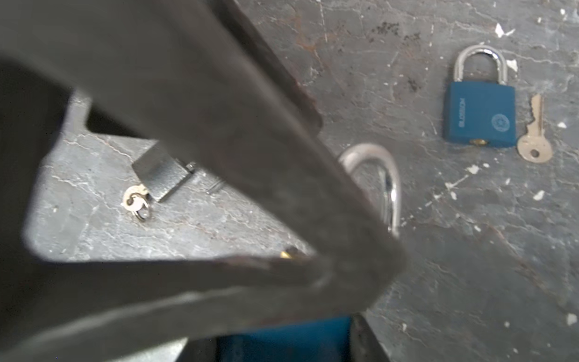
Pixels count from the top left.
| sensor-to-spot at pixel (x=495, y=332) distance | 181 mm |
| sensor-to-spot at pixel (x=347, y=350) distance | 82 mm |
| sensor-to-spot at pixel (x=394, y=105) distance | 209 mm |
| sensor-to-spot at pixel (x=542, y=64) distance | 202 mm |
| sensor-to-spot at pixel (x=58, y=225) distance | 221 mm |
